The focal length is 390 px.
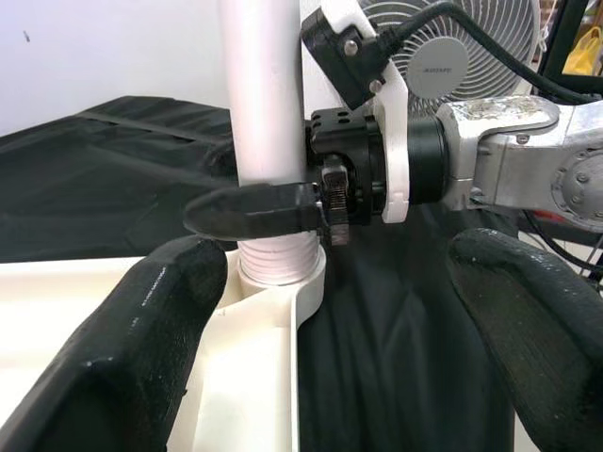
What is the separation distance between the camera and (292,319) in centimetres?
21.5

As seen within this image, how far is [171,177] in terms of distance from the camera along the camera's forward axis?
1.379 ft

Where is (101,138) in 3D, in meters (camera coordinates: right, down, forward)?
(-0.273, -0.114, 0.511)

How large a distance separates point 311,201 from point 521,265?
0.118 metres

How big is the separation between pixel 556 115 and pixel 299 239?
0.485 feet

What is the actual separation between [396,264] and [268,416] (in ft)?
0.483

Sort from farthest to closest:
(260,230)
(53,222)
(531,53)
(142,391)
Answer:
(531,53)
(53,222)
(260,230)
(142,391)

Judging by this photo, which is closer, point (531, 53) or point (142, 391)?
point (142, 391)

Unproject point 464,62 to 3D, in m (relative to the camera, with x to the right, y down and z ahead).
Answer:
(0.210, -0.210, 0.493)

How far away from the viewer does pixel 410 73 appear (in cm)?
49.1

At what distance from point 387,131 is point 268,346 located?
134mm

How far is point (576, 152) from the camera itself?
0.184m

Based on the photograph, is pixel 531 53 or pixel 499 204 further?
pixel 531 53

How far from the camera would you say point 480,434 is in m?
0.185

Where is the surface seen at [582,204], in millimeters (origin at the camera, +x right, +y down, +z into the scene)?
(142, -10, 192)

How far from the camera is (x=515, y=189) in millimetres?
202

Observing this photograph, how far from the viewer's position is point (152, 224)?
34.9cm

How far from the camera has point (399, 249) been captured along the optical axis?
0.301 metres

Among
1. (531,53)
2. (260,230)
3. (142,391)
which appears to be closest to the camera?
(142,391)

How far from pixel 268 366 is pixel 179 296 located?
14.7cm

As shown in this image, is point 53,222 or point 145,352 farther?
point 53,222

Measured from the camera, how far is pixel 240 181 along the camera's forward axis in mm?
216
